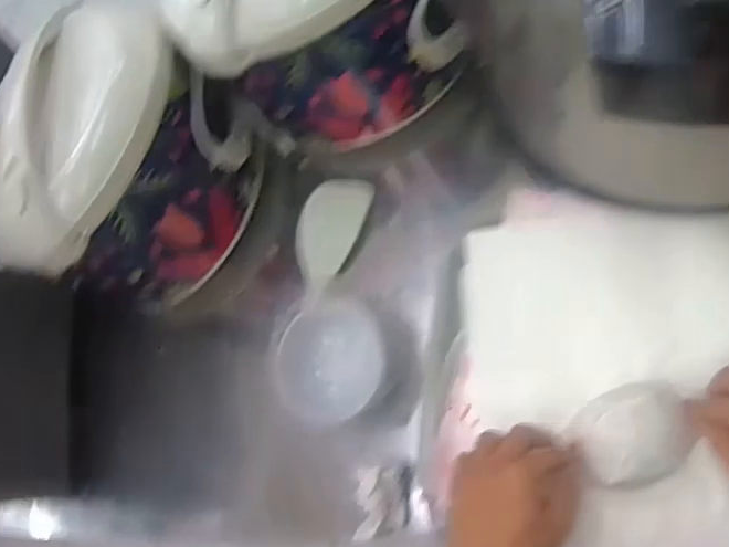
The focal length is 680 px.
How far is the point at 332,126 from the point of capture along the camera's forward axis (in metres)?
0.61

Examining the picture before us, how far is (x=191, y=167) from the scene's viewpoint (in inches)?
21.98

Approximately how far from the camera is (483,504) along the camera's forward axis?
44.1 cm

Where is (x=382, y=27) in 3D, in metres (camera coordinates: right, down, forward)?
(0.004, -0.188, 0.505)

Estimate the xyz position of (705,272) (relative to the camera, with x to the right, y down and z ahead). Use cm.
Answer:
(26.5, -0.3, 48.4)

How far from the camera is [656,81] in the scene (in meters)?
0.37

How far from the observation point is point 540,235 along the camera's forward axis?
0.54 metres

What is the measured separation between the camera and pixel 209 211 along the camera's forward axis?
0.61 meters

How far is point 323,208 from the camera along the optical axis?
64.9 centimetres

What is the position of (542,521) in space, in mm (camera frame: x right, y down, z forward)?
(113, 167, 424)

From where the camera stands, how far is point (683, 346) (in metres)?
0.48

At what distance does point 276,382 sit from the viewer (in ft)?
1.97
